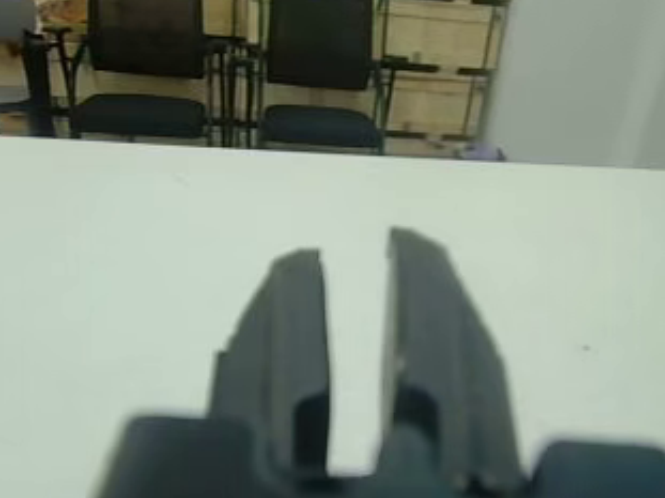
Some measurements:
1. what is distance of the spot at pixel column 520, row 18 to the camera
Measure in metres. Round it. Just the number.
2.62
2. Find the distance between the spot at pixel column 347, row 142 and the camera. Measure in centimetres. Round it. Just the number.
226
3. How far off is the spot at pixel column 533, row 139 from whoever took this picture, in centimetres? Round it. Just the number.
272
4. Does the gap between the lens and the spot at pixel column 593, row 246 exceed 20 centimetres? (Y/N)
Y
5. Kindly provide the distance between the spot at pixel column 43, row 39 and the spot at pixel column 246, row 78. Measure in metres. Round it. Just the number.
0.72
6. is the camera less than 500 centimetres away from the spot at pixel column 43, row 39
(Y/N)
Y
